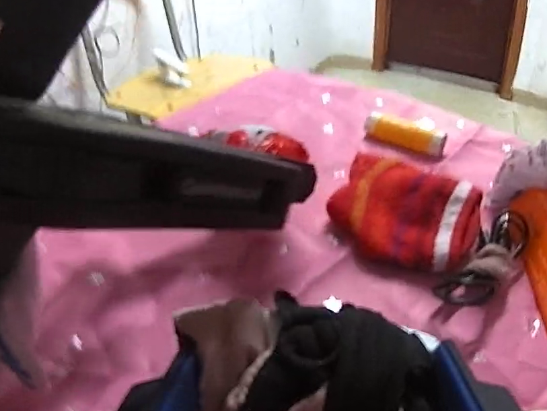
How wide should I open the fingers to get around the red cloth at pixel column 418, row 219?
about 76 mm
